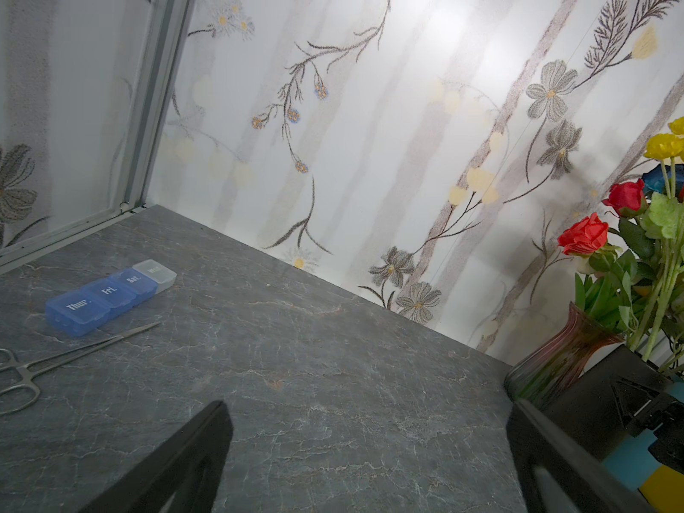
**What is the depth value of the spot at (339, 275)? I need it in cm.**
61.7

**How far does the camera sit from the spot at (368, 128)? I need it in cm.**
51.6

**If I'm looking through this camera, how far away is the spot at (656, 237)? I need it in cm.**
38.0

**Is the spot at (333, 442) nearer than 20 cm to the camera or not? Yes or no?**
no

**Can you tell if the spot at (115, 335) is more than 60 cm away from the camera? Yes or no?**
no

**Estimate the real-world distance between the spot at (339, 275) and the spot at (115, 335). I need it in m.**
0.387

